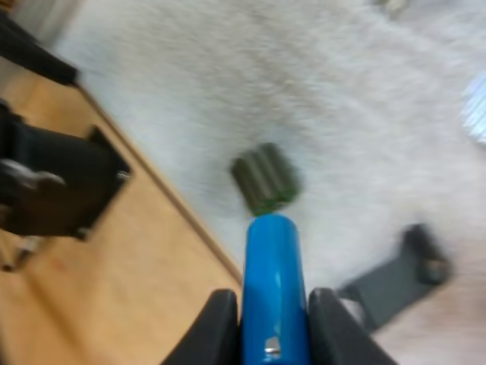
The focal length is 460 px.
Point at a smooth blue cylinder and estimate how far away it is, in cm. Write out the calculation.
Position in the image: (274, 312)
Endpoints: (243, 289), (304, 289)
Size in the image = 304 − 243 = 61 px
Real size ≈ 1.5 cm
Distance from the camera = focal length × real size ÷ size in the image = 460 × 1.5 ÷ 61 = 11.3 cm
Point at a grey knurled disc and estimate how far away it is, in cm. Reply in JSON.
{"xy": [469, 115], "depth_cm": 26.2}
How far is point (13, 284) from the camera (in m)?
0.512
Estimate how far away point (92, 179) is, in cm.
42.4
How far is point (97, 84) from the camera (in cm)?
48.0
